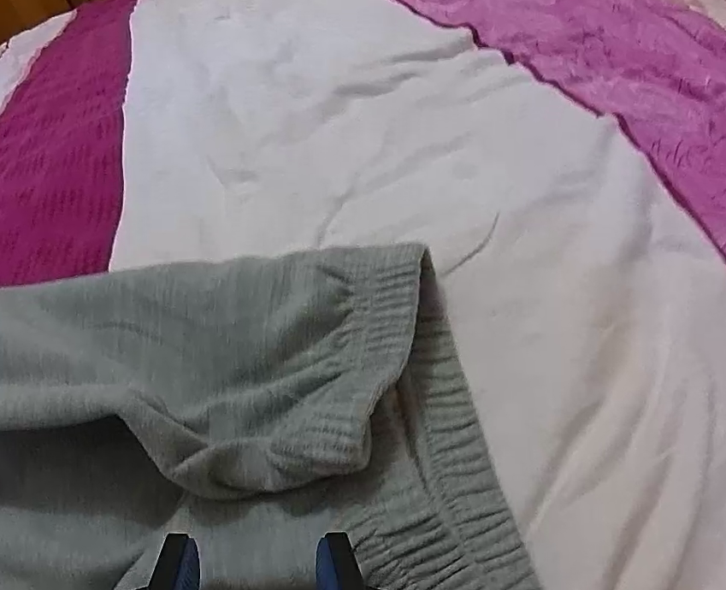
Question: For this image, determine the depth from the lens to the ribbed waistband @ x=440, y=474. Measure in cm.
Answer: About 14.2 cm from the camera.

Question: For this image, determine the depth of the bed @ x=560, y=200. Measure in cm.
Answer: About 22.1 cm from the camera.

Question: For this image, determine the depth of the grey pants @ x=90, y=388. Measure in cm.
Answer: About 14.9 cm from the camera.

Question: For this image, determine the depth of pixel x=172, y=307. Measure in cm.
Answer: About 17.3 cm from the camera.

